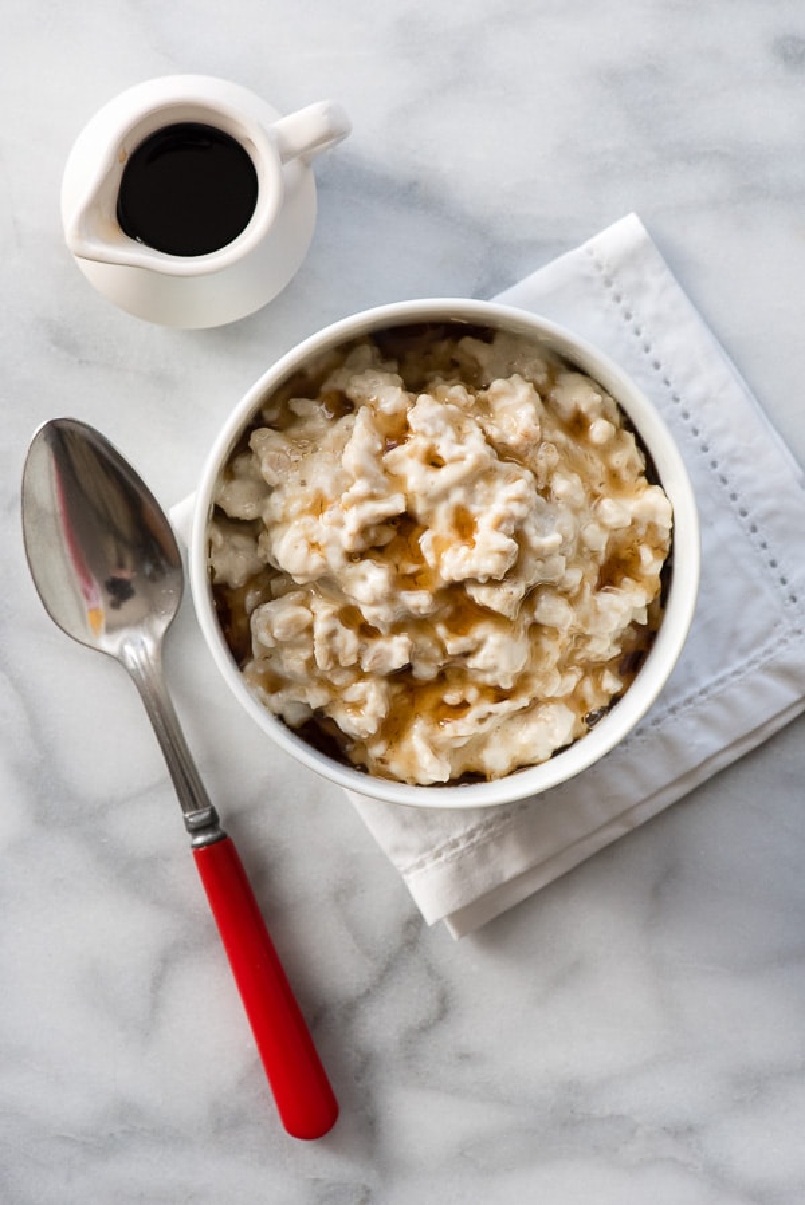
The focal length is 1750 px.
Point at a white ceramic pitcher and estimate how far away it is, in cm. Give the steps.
Position in the image: (228, 263)
Opposite edges: (75, 260), (349, 123)
Apparent size = √((349 − 75)² + (260 − 123)²) = 306 px
Actual size ≈ 7.7 cm
Depth = focal length × actual size ÷ apparent size = 1750 × 7.7 ÷ 306 = 44.0 cm
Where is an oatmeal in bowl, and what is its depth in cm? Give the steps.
Position in the image: (444, 555)
Opposite edges: (295, 354), (597, 756)
Apparent size = √((597 − 295)² + (756 − 354)²) = 503 px
Actual size ≈ 12.0 cm
Depth = focal length × actual size ÷ apparent size = 1750 × 12.0 ÷ 503 = 41.7 cm
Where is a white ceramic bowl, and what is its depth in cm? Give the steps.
Position in the image: (676, 585)
Opposite edges: (366, 311), (568, 778)
Apparent size = √((568 − 366)² + (778 − 311)²) = 509 px
Actual size ≈ 12.1 cm
Depth = focal length × actual size ÷ apparent size = 1750 × 12.1 ÷ 509 = 41.6 cm
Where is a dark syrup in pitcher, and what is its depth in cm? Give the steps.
Position in the image: (187, 191)
Opposite edges: (118, 220), (251, 161)
Apparent size = √((251 − 118)² + (220 − 161)²) = 145 px
Actual size ≈ 3.7 cm
Depth = focal length × actual size ÷ apparent size = 1750 × 3.7 ÷ 145 = 44.7 cm
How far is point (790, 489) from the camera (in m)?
0.480
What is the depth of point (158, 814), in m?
0.492
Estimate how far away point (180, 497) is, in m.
0.481
